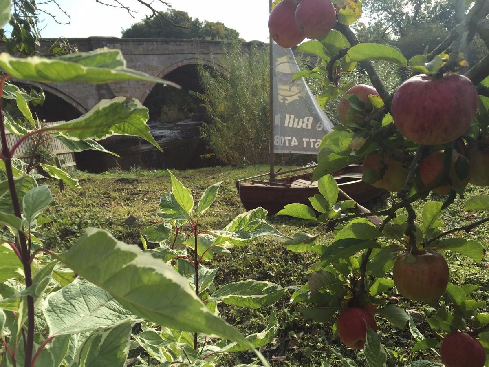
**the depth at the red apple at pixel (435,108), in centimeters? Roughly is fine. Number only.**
41

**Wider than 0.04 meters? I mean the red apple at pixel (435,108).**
Yes

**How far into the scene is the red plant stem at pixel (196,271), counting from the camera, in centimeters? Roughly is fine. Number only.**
51

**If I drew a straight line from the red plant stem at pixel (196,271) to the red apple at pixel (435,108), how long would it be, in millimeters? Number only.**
309

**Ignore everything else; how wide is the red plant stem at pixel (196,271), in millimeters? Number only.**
5

